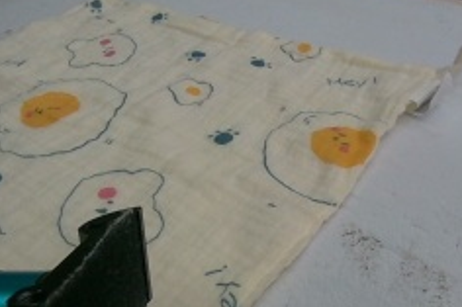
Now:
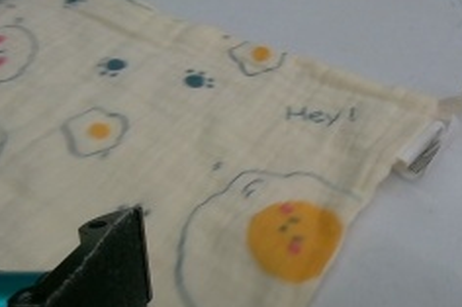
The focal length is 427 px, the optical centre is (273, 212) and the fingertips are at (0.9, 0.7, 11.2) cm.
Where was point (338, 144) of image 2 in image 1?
[366, 96]
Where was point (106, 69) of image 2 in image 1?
[192, 57]
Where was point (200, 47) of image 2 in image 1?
[259, 45]
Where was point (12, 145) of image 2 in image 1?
[132, 99]
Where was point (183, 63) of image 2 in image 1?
[247, 53]
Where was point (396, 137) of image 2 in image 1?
[408, 90]
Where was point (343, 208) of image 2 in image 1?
[375, 128]
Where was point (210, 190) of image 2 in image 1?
[280, 121]
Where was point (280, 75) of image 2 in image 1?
[320, 60]
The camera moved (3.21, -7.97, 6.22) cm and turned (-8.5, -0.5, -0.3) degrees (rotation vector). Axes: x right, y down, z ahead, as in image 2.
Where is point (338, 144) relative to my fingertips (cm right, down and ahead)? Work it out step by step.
Same point in image 1: (366, 96)
Lens distortion: small
Without the rotation = (366, 96) rotated by (8.5, 0.5, 0.3) degrees = (376, 25)
Parallax in y = 25 - 144 = -119 px
Pixels from centre = 25 - 212 = -187 px
Depth = (focal length * move down - pixels from centre * move ahead) / parallax = (427 * (-7.97) - (-187) * 6.22) / (-119) = (-3403.19 - (-1163.14)) / (-119) = -2240.05 / (-119) = 18.8 cm
Right of the camera = (x - centre x) * depth / focal length = (338 - 273) * 18.8 / 427 = 2.9 cm
Down from the camera = (y - centre y) * depth / focal length = (144 - 212) * 18.8 / 427 = -3.0 cm
Offset = (right, down, depth) - fingertips = (2.9, -3.0, 18.8) - (0.9, 0.7, 11.2) = (2.0, -3.7, 7.6) cm
Between the fingers? no
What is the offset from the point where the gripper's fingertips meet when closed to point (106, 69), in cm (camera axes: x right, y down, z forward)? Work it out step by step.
Same point in image 1: (192, 57)
Lens distortion: small
Without the rotation = (192, 57) rotated by (8.5, 0.5, 0.3) degrees = (191, -19)
Parallax in y = -19 - 69 = -88 px
Pixels from centre = -19 - 212 = -231 px
Depth = (focal length * move down - pixels from centre * move ahead) / parallax = (427 * (-7.97) - (-231) * 6.22) / (-88) = (-3403.19 - (-1436.82)) / (-88) = -1966.37 / (-88) = 22.3 cm
Right of the camera = (x - centre x) * depth / focal length = (106 - 273) * 22.3 / 427 = -8.7 cm
Down from the camera = (y - centre y) * depth / focal length = (69 - 212) * 22.3 / 427 = -7.5 cm
Offset = (right, down, depth) - fingertips = (-8.7, -7.5, 22.3) - (0.9, 0.7, 11.2) = (-9.6, -8.2, 11.1) cm
Between the fingers? no
